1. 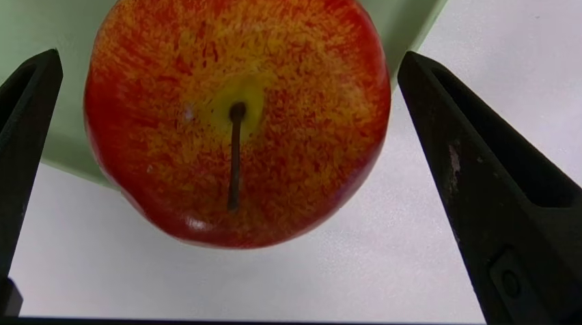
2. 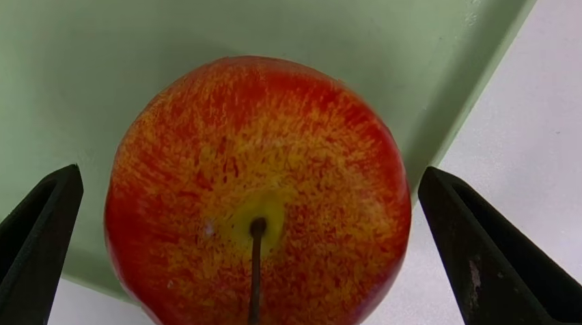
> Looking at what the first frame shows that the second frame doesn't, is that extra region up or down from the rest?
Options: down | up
down
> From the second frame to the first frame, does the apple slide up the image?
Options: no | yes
yes
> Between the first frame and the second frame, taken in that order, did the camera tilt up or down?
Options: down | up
up
